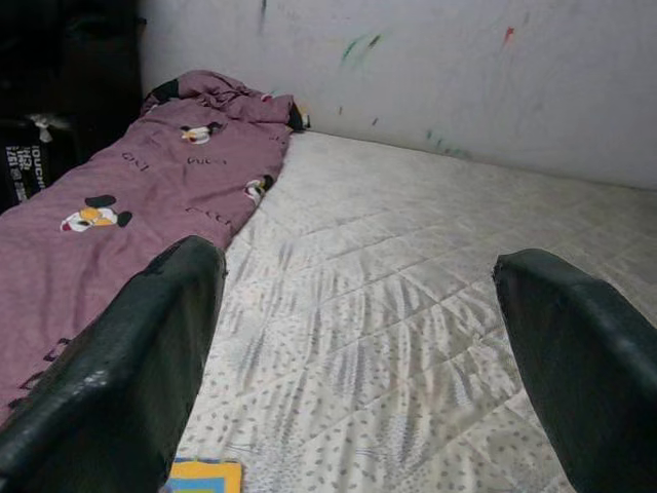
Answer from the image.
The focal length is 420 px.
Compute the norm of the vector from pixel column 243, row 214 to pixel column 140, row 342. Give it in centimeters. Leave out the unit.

81.0

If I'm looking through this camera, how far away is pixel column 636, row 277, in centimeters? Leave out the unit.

90.0

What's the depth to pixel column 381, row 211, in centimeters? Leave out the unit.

97.8

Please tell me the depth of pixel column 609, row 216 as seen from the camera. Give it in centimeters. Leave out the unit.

115.6

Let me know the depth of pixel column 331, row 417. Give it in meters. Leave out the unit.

0.506

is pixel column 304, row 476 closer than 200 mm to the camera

No.

